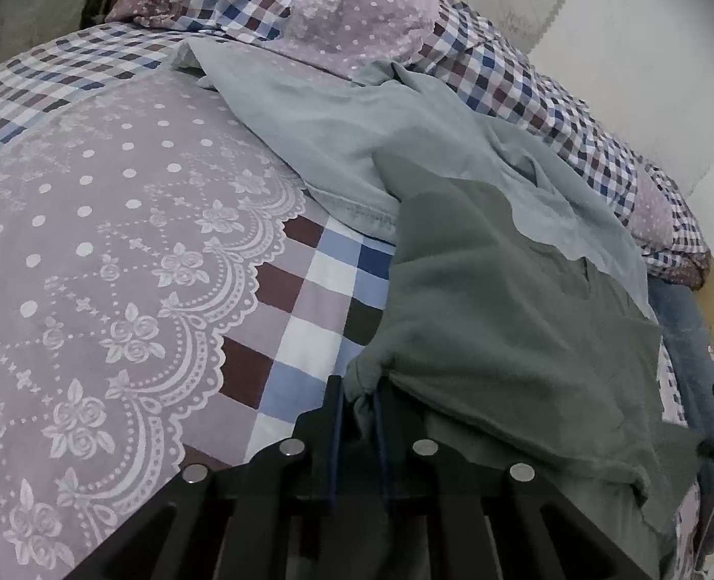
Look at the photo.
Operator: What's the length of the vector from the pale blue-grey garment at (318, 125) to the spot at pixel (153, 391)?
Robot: 22.8 centimetres
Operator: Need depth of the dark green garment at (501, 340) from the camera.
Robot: About 14.3 centimetres from the camera.
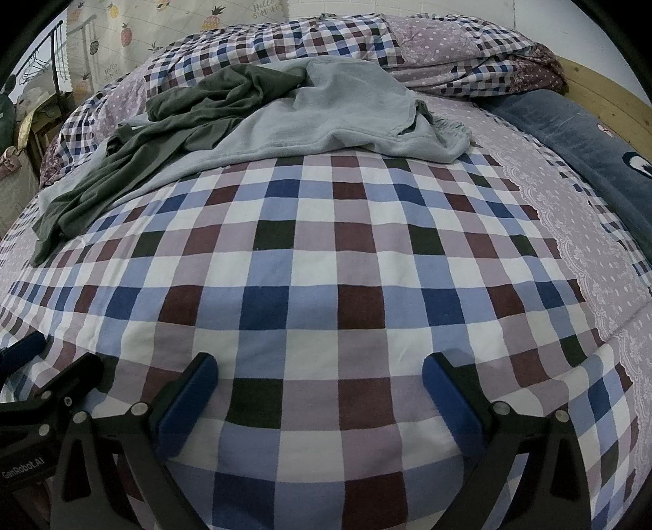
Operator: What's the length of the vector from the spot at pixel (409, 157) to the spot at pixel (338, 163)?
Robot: 7.9 centimetres
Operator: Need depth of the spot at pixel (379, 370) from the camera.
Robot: About 10.5 centimetres from the camera.
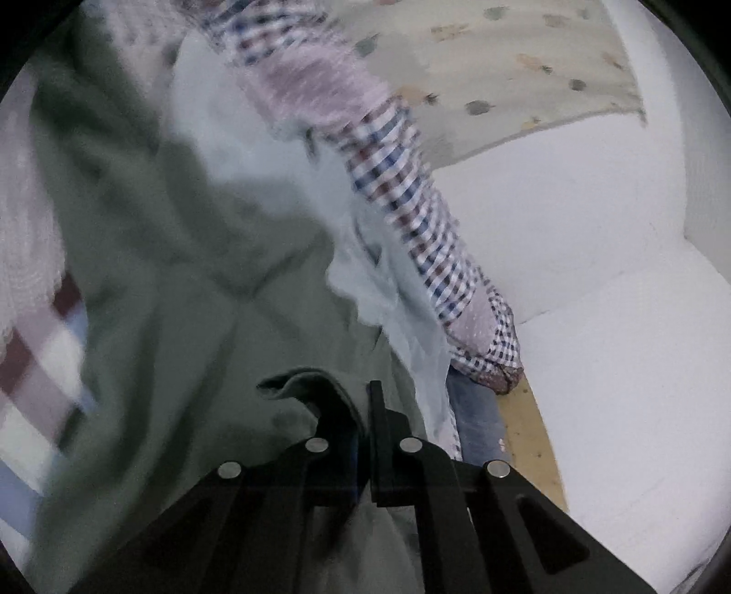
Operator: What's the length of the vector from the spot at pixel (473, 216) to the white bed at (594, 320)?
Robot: 100.9 centimetres
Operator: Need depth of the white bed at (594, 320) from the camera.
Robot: About 124.5 centimetres from the camera.
